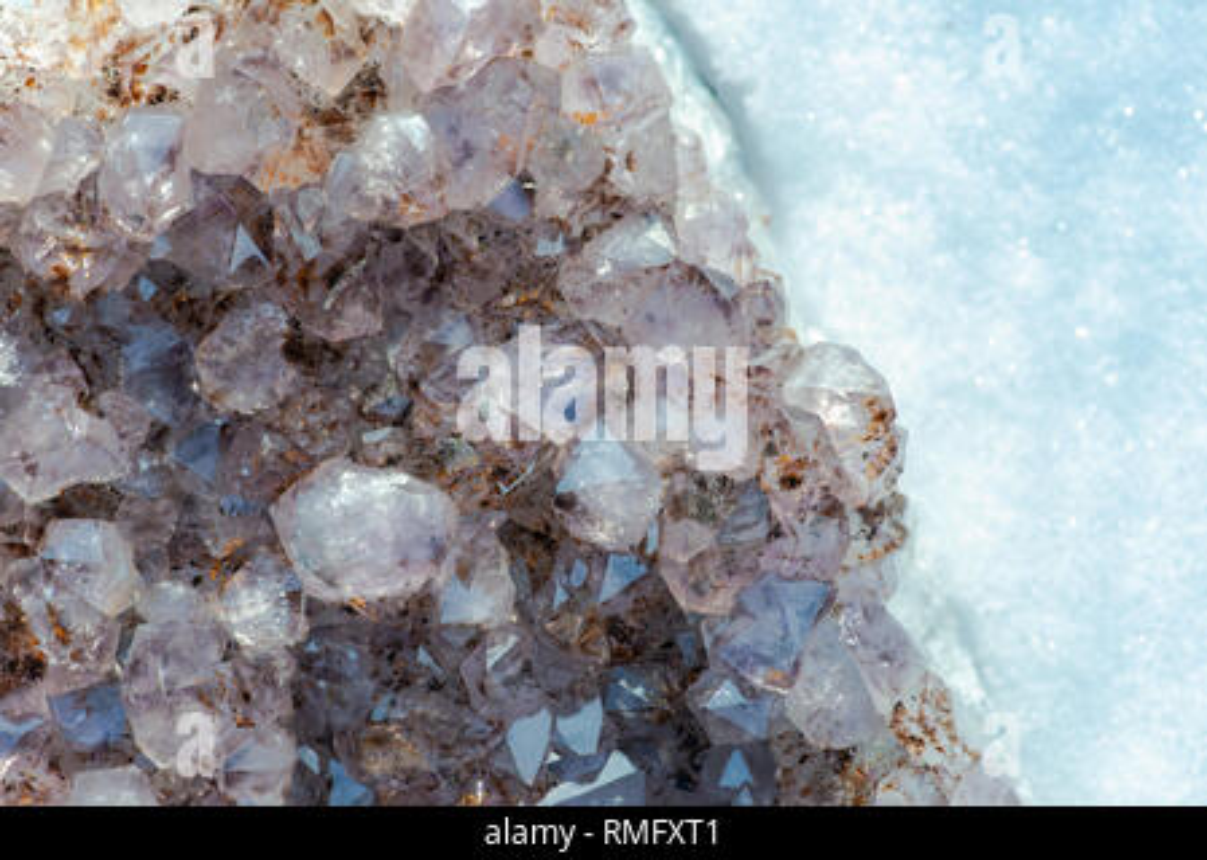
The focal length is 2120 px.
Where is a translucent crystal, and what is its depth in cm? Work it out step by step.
Pixel: (364, 530)
Opposite edges: (272, 520), (452, 536)
Size in the image = √((452 − 272)² + (536 − 520)²) = 181 px
Actual size ≈ 1.5 cm
Distance = focal length × actual size ÷ size in the image = 2120 × 1.5 ÷ 181 = 17.6 cm
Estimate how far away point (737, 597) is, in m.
0.185
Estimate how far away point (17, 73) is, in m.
0.191
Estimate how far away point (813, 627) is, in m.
0.185
